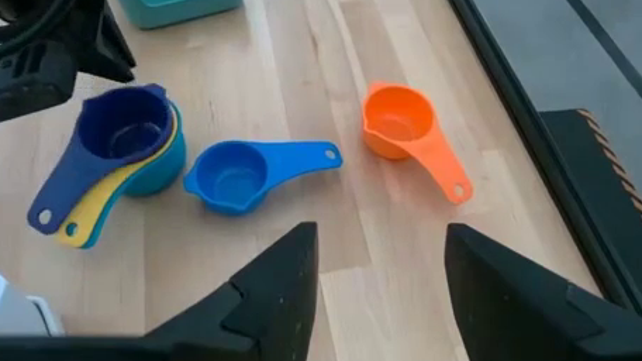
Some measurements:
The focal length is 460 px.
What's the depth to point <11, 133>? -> 17.3 inches.
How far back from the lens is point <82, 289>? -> 14.6 inches.
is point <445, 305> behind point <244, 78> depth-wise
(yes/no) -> No.
